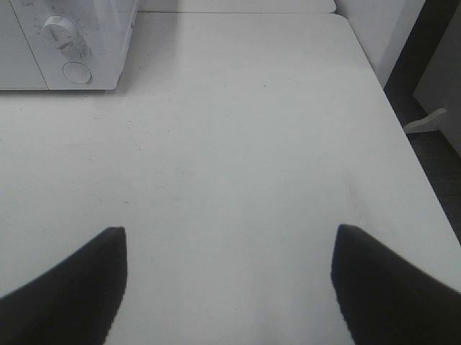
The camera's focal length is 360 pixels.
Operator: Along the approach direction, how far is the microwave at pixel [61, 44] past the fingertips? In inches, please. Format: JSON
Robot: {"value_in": 14.0}
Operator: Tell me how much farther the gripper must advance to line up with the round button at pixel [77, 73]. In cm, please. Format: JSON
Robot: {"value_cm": 39.7}
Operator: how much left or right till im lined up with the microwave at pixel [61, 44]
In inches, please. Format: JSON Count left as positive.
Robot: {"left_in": 7.6}
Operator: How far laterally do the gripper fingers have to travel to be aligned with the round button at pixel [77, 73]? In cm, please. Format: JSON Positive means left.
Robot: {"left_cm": 19.7}
